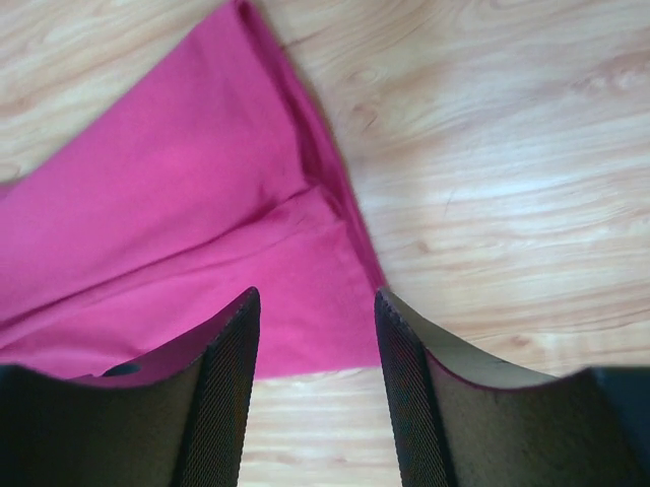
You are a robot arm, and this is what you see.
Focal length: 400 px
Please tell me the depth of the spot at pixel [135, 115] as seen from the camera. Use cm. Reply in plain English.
Roughly 20.9 centimetres from the viewpoint.

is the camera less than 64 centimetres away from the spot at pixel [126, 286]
Yes

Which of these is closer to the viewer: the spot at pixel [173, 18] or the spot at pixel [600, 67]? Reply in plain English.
I'd say the spot at pixel [600, 67].

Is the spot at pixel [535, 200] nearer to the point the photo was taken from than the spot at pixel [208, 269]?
Yes

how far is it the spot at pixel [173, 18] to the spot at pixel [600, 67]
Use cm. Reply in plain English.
They're about 18.5 centimetres apart.

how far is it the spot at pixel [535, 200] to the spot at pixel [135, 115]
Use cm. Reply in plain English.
It comes to 20.8 centimetres.

